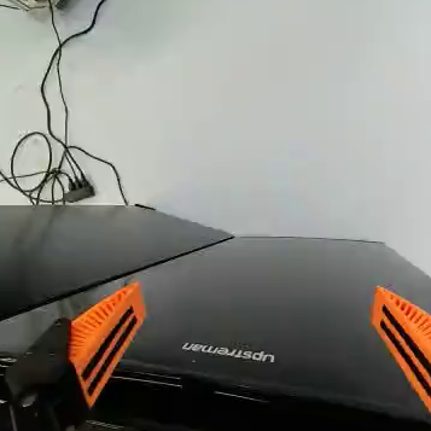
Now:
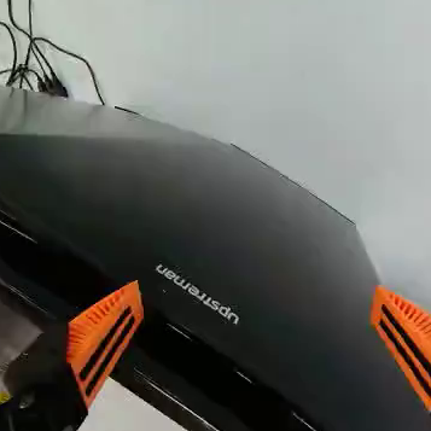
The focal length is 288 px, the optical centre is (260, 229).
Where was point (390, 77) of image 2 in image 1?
[385, 176]
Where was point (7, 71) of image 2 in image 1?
[42, 173]
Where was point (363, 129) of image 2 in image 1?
[364, 222]
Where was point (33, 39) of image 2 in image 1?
[67, 147]
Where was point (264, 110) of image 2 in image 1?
[271, 205]
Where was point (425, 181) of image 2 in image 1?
[430, 270]
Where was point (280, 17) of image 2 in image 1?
[282, 129]
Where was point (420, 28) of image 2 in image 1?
[408, 135]
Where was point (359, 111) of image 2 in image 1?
[358, 206]
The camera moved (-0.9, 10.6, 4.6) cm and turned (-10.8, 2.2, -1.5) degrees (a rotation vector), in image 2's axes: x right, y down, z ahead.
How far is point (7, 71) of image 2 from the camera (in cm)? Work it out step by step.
Match in image 1: (42, 173)
Lens distortion: too large to triangulate
Depth by eye ≈ 101.3 cm
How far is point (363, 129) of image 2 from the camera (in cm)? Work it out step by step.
Match in image 1: (364, 222)
Lens distortion: small
With the camera's turn undone = (364, 222) rotated by (10.8, -2.2, 1.5) degrees = (355, 170)
Disparity in y = 170 - 129 = 41 px
Pixels from centre = 170 - 229 = -59 px
Depth = (focal length · move down - pixels from centre · move ahead) / disparity = (288 · 10.6 - (-59) · 4.6) / 41 = (3052.8 - (-271.4)) / 41 = 3324.2 / 41 = 81.1 cm
